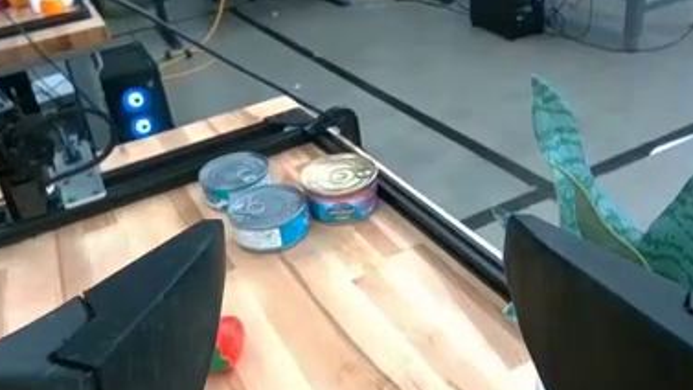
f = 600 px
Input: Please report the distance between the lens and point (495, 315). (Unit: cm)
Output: Point (495, 315) sits about 52 cm away.
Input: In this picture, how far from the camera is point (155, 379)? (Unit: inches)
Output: Around 3 in.
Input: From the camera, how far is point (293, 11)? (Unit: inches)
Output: 190 in.
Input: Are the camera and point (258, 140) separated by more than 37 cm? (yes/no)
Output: Yes.
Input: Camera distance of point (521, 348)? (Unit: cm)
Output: About 49 cm.
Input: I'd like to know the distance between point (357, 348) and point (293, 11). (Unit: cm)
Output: I'd say 463 cm.
